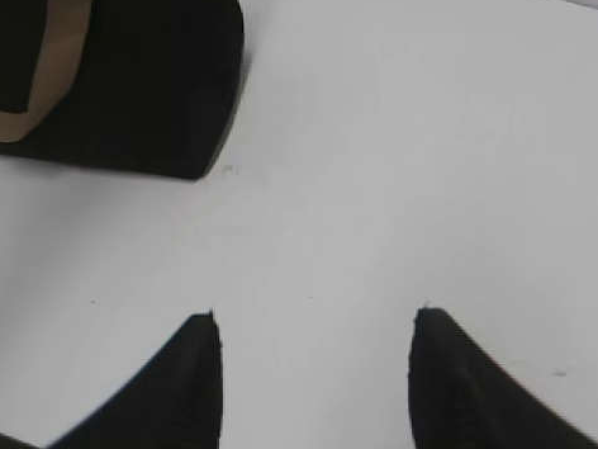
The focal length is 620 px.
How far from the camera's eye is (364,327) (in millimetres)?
436

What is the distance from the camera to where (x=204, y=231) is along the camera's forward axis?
1.578ft

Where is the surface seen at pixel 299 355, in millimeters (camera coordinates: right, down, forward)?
(0, 90, 427)

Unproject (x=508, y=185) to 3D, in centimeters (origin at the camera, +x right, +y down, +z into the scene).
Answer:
(17.0, -3.1, 49.9)

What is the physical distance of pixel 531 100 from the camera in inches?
21.49

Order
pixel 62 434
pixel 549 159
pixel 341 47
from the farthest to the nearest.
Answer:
pixel 341 47 > pixel 549 159 > pixel 62 434

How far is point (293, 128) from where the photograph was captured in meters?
0.53

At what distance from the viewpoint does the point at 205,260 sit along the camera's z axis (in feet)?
1.53

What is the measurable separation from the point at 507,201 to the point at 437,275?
92 millimetres

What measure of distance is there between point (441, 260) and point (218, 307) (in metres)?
0.17

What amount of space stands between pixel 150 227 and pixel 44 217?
0.267ft

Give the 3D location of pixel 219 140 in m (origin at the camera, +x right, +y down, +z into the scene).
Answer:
(-0.065, -0.069, 0.515)

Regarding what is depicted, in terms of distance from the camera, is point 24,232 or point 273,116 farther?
point 273,116

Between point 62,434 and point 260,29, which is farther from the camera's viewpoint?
point 260,29

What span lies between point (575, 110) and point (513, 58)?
0.250 feet

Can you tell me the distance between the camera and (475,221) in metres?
0.48

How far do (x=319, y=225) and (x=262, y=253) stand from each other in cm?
5.0

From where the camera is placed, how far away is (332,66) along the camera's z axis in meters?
0.57

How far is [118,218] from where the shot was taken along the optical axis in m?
0.49

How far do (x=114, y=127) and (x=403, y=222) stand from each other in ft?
0.75

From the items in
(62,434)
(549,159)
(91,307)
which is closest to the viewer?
(62,434)

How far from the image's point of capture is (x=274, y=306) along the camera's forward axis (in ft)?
1.47
